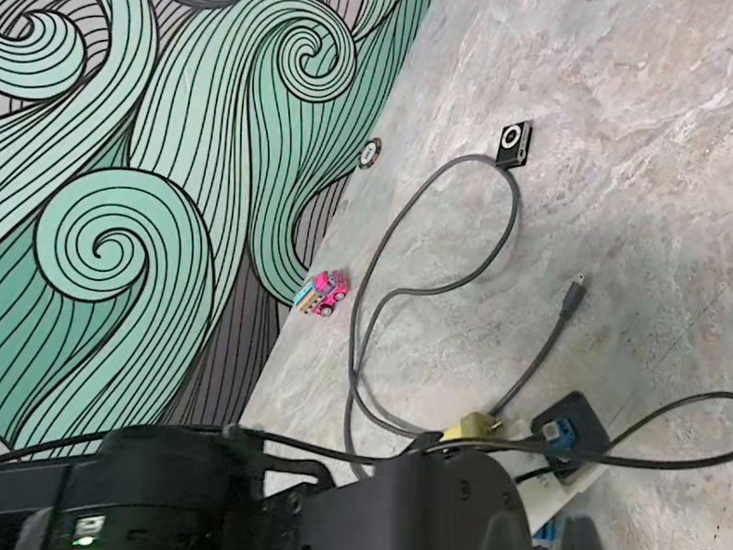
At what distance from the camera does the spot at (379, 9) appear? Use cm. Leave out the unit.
81.8
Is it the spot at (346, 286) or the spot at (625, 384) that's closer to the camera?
spot at (625, 384)
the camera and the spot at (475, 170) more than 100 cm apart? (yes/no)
No.
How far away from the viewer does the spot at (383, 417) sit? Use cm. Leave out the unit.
57.8
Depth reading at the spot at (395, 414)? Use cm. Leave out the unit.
56.4
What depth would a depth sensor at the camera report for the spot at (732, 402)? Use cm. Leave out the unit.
33.1
